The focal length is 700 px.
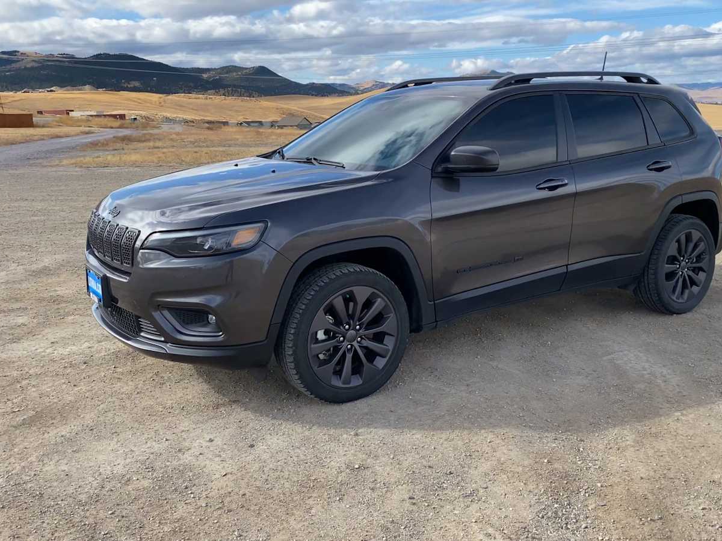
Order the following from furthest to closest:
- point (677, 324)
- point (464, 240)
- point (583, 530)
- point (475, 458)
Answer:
point (677, 324)
point (464, 240)
point (475, 458)
point (583, 530)

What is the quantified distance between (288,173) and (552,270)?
6.08 ft

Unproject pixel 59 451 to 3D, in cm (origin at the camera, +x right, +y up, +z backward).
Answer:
(-148, -89, -353)

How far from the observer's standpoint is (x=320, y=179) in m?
4.02

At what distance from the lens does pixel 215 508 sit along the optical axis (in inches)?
119

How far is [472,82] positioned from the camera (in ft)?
16.1

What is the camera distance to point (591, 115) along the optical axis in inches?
191

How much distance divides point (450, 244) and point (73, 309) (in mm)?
3397

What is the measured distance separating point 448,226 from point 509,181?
58 cm

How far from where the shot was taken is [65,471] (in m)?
3.34

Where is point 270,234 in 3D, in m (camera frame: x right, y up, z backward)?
(-0.46, 0.18, -3.57)

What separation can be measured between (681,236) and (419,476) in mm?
3250

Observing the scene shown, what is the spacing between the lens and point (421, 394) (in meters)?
4.11

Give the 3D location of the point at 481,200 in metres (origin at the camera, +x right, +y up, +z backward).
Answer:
(0.73, 0.42, -4.20)

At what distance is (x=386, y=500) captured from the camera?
306 centimetres

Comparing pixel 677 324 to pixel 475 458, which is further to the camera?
pixel 677 324

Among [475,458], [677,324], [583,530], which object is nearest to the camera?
[583,530]

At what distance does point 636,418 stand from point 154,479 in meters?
2.50

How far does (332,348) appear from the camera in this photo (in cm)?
389

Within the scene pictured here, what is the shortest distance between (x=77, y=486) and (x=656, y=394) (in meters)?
3.14

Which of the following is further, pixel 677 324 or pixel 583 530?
pixel 677 324

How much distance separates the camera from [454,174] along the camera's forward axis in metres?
4.11

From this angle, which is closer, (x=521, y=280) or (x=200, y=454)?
(x=200, y=454)
